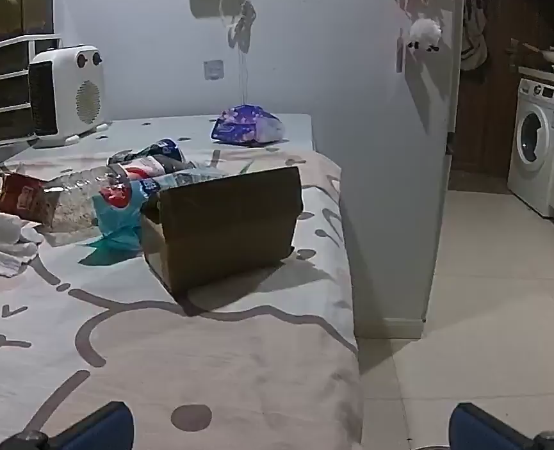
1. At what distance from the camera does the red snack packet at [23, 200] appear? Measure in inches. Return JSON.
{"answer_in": 20.6}
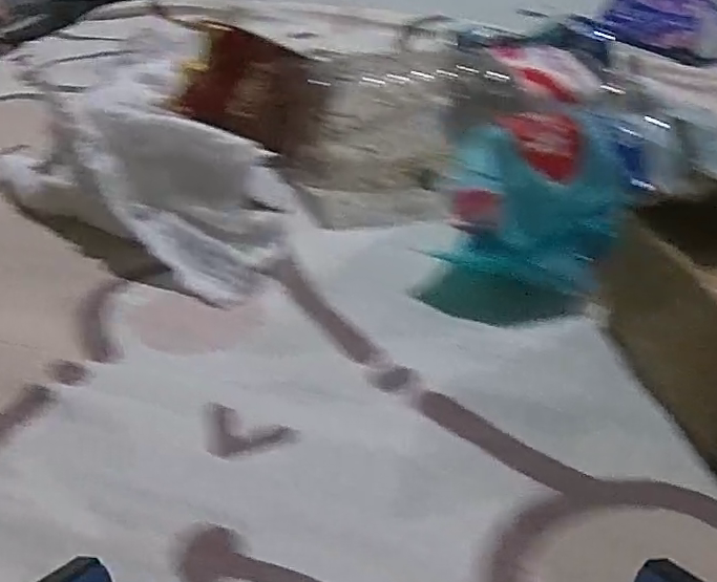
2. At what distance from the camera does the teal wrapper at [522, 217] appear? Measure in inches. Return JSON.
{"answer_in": 11.3}
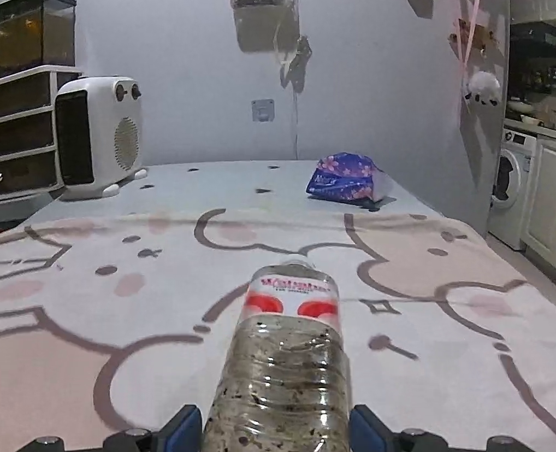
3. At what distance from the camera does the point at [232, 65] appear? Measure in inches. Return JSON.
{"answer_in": 38.9}
